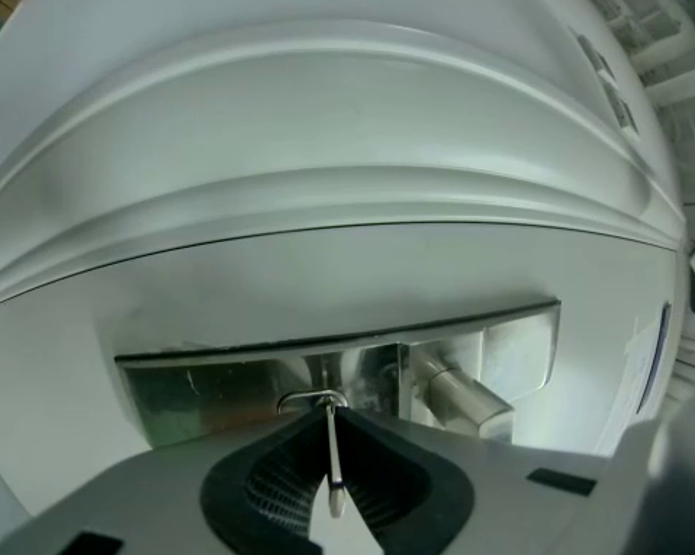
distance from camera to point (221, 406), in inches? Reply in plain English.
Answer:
The depth of point (221, 406) is 4 in.
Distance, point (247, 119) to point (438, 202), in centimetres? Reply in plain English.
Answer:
The real-world distance between point (247, 119) and point (438, 202) is approximately 11 cm.
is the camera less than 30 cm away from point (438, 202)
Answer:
Yes.
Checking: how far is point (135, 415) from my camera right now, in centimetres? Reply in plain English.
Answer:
The camera is separated from point (135, 415) by 8 cm.
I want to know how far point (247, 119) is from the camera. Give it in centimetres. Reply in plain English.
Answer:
The distance between the lens and point (247, 119) is 9 cm.
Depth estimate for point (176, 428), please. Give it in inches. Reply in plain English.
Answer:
Point (176, 428) sits 3 in from the camera.
